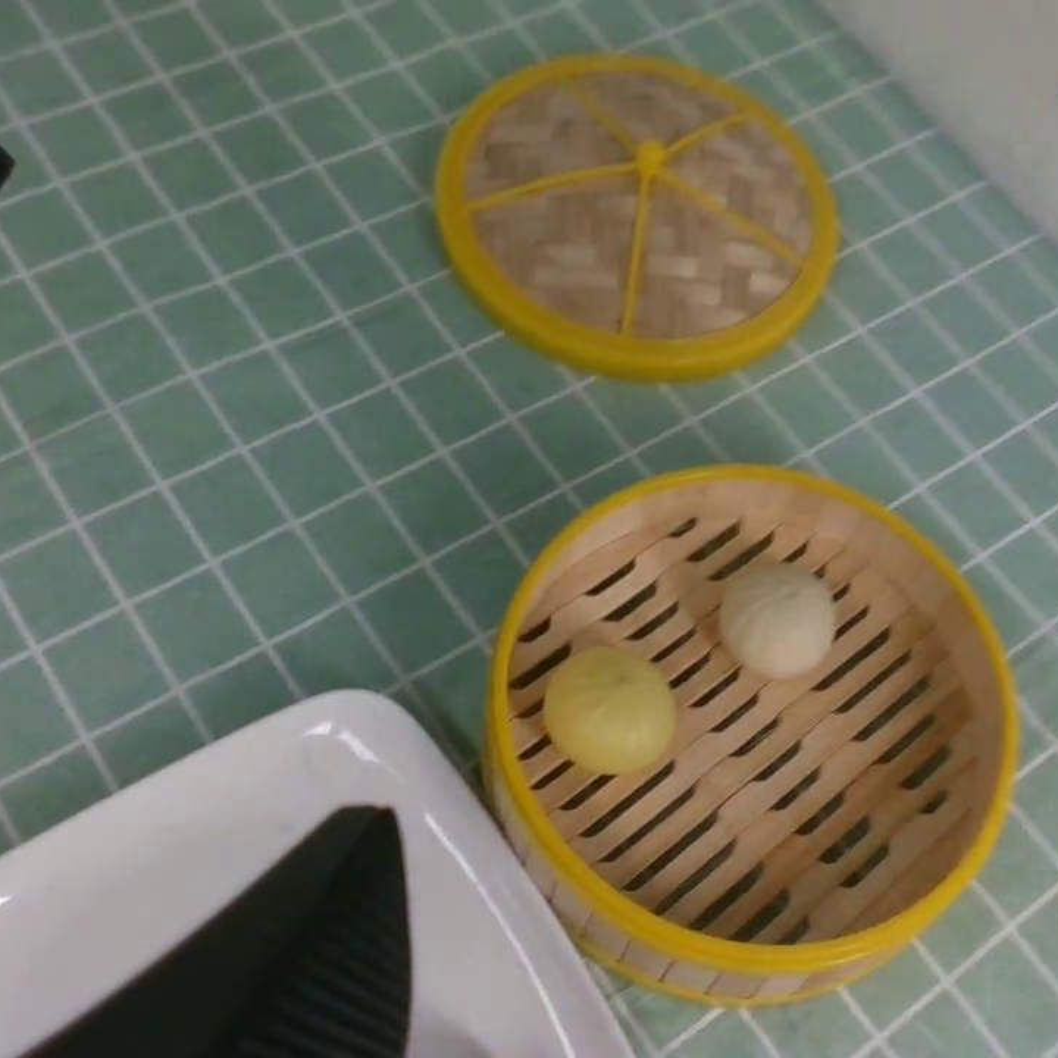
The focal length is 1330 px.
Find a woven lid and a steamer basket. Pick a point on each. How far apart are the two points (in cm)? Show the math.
Woven lid: pixel (638, 218), depth ≈ 71.0 cm
Steamer basket: pixel (744, 869), depth ≈ 55.2 cm
Offset in the image plane ≈ 31.3 cm
Depth offset = 71.0 − 55.2 = 15.8 cm
Distance = √(offset in the image plane² + depth offset²) = √(31.3² + 15.8²) = 35.1 cm
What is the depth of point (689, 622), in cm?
60.5
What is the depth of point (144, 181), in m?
0.714
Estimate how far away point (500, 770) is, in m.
0.521
